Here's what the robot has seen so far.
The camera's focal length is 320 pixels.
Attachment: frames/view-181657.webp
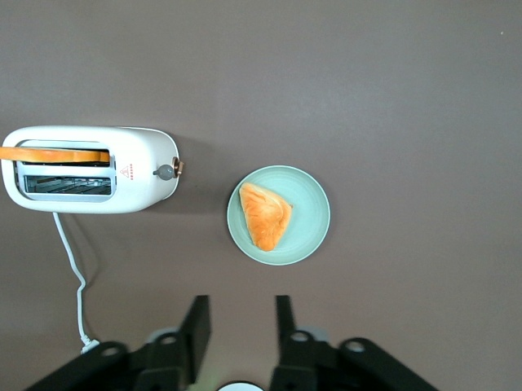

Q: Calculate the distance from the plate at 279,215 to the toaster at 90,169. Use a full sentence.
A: The segment joining the plate at 279,215 and the toaster at 90,169 has a length of 32.1 cm.
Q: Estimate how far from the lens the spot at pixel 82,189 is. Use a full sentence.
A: Judging by eye, the spot at pixel 82,189 is 47.8 cm from the camera.
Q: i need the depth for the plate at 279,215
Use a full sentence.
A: Seen from the camera, the plate at 279,215 lies at a depth of 58.9 cm.
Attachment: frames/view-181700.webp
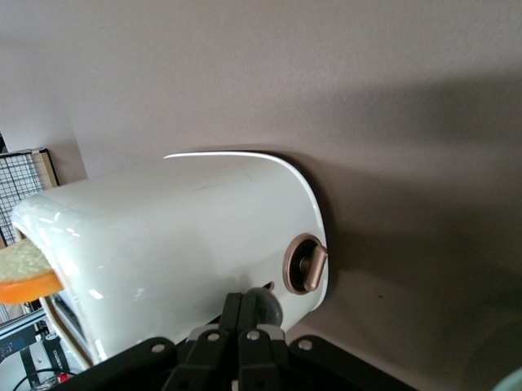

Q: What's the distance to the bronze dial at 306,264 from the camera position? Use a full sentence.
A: Seen from the camera, the bronze dial at 306,264 lies at a depth of 20.0 cm.
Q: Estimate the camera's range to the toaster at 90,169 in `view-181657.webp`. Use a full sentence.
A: Judging by eye, the toaster at 90,169 in `view-181657.webp` is 46.1 cm from the camera.
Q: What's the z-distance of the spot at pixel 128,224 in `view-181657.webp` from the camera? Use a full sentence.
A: Seen from the camera, the spot at pixel 128,224 in `view-181657.webp` lies at a depth of 63.3 cm.
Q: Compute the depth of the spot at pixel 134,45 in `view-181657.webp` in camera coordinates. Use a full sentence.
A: The distance from the camera to the spot at pixel 134,45 in `view-181657.webp` is 57.7 cm.
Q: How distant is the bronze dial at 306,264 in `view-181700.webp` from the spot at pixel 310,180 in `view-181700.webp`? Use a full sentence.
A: The distance from the spot at pixel 310,180 in `view-181700.webp` to the bronze dial at 306,264 in `view-181700.webp` is 6.5 cm.
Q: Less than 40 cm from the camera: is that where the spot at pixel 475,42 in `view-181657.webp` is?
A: No
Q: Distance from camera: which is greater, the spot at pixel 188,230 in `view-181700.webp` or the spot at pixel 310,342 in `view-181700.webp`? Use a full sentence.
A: In terms of distance to the camera, between the spot at pixel 188,230 in `view-181700.webp` and the spot at pixel 310,342 in `view-181700.webp` the larger belongs to the spot at pixel 188,230 in `view-181700.webp`.
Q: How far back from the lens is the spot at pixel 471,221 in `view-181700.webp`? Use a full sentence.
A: The spot at pixel 471,221 in `view-181700.webp` lies at roughly 16.6 cm from the camera.
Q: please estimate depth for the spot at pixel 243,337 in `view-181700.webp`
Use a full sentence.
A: The estimated depth of the spot at pixel 243,337 in `view-181700.webp` from the camera is 10.8 cm.
